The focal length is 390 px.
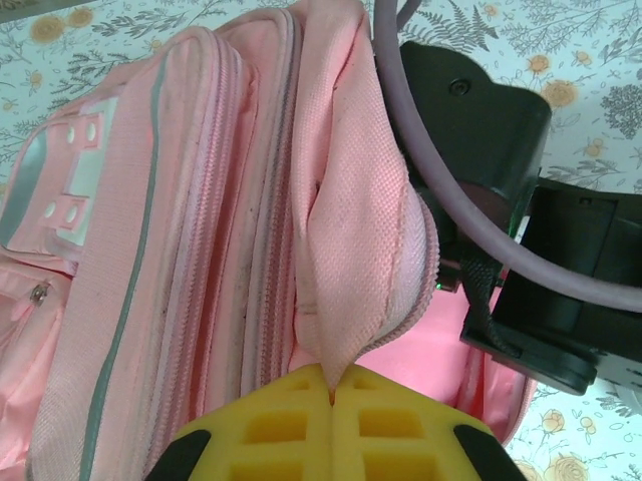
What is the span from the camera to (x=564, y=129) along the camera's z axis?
0.380 m

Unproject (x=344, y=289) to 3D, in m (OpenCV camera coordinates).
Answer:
(0.004, 0.010, 0.084)

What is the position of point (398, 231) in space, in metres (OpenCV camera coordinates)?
(0.016, -0.002, 0.082)

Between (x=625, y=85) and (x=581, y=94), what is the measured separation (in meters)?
0.045

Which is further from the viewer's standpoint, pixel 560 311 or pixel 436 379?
pixel 436 379

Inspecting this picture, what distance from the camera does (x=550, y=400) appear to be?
0.319m

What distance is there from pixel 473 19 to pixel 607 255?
365 millimetres

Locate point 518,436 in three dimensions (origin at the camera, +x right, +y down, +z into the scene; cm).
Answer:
(15.7, 15.8, 31.3)

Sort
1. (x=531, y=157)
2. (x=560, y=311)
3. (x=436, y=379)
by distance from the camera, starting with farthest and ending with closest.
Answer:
(x=436, y=379), (x=560, y=311), (x=531, y=157)

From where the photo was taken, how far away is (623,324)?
13.8 cm

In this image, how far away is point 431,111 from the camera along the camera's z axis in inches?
4.75

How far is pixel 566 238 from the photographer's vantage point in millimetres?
164

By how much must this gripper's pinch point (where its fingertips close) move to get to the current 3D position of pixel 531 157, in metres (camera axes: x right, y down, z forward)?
(0.057, -0.058, 0.017)

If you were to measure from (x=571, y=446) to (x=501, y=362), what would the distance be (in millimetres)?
207

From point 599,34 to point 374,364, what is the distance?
1.353ft

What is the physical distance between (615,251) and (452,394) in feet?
0.577

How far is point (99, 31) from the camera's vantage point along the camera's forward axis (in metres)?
0.444

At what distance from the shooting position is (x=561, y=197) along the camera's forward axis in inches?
6.77

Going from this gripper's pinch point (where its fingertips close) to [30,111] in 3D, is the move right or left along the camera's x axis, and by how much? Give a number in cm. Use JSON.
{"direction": "left", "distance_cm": 32.2}

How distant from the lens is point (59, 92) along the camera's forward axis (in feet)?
1.394

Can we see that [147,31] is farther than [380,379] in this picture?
Yes

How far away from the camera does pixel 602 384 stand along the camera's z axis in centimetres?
32.0

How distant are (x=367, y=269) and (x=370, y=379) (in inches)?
0.91

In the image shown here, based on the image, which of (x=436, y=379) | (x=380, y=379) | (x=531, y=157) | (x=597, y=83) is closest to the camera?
(x=380, y=379)

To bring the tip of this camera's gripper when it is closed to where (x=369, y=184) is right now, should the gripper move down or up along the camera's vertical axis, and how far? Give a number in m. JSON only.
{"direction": "up", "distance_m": 0.047}

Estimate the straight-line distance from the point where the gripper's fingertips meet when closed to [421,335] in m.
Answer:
0.210

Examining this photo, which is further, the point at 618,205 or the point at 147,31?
the point at 147,31
